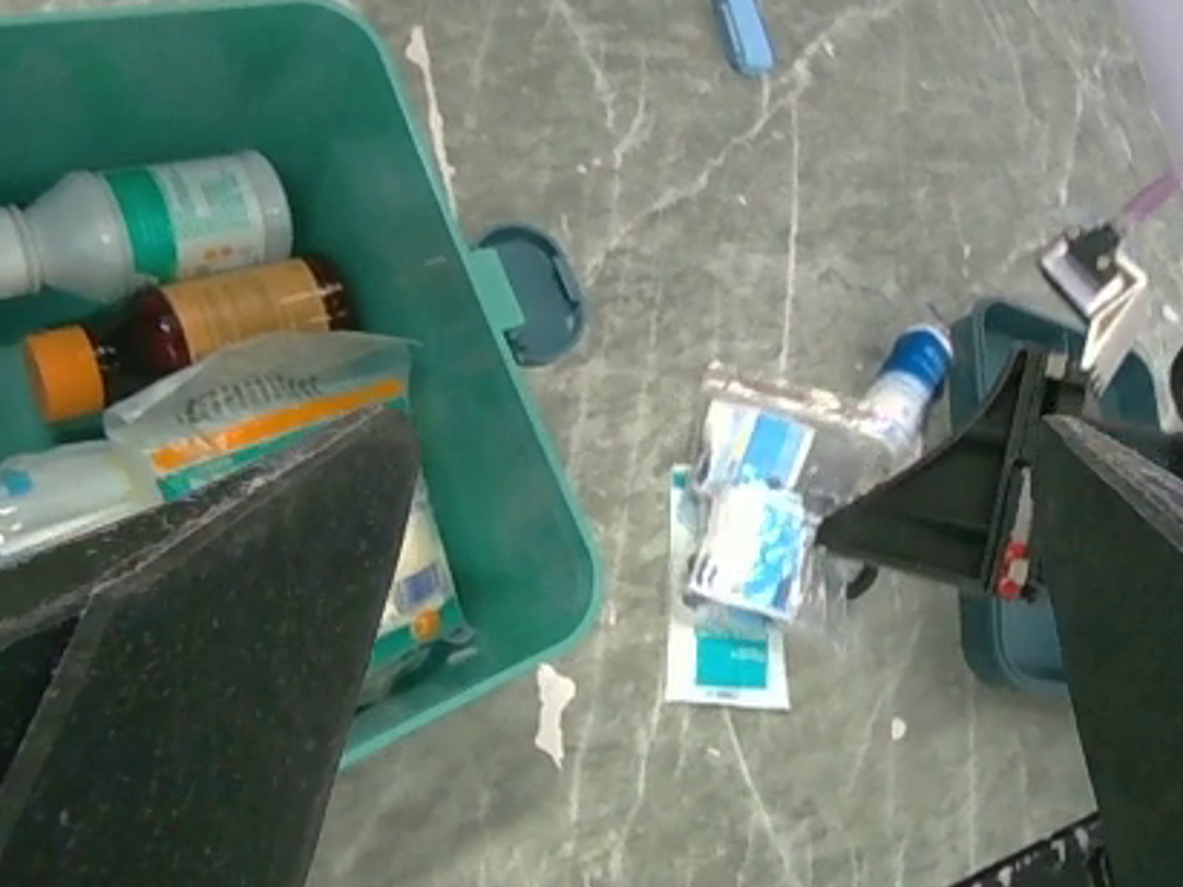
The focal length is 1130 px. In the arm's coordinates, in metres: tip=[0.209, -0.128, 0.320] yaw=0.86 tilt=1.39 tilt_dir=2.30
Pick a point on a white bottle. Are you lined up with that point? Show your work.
White bottle: pixel (110, 234)
Going straight down, the gripper lands at: (234, 703)
Offset right in the picture ≈ -0.077 m
Offset up in the picture ≈ 0.134 m
Picture right, in the arm's axes = (cos(yaw), sin(yaw)) = (cos(0.86), sin(0.86)) = (0.652, 0.758)
Picture up, in the arm's axes = (-sin(yaw), cos(yaw)) = (-0.758, 0.652)
Move = offset right × picture right + offset up × picture up = -0.077 × (0.652, 0.758) + 0.134 × (-0.758, 0.652) = (-0.152, 0.029) m
Target = tip + move = (0.209, -0.128) + (-0.152, 0.029) = (0.057, -0.099) m
Distance to move = √((-0.152)² + 0.029²) = 0.155 m
Lined up (within 0.02 m)? 0.155 ≥ 0.02, so no
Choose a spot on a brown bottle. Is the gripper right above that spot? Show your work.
Brown bottle: pixel (96, 364)
Going straight down, the gripper lands at: (234, 703)
Offset right in the picture ≈ -0.070 m
Offset up in the picture ≈ 0.092 m
Picture right, in the arm's axes = (cos(yaw), sin(yaw)) = (cos(0.86), sin(0.86)) = (0.652, 0.758)
Picture up, in the arm's axes = (-sin(yaw), cos(yaw)) = (-0.758, 0.652)
Move = offset right × picture right + offset up × picture up = -0.070 × (0.652, 0.758) + 0.092 × (-0.758, 0.652) = (-0.115, 0.007) m
Target = tip + move = (0.209, -0.128) + (-0.115, 0.007) = (0.094, -0.121) m
Distance to move = √((-0.115)² + 0.007²) = 0.115 m
Lined up (within 0.02 m)? 0.115 ≥ 0.02, so no
